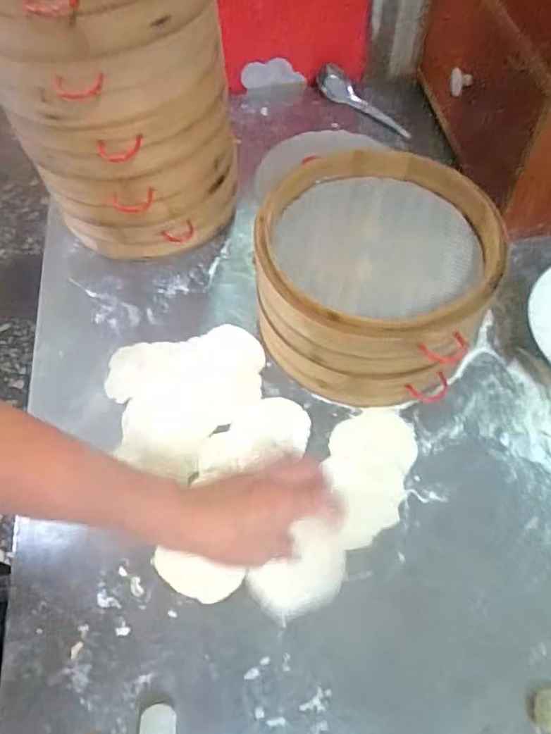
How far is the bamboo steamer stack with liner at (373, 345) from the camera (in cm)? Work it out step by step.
Edges: (379, 150), (379, 407)
Physical size ≈ 25.0 cm
Apparent size = 407 - 150 = 257 px
Focal length ≈ 540 px
Distance from the camera = focal length × physical size / apparent size = 540 × 25.0 / 257 = 52.5 cm
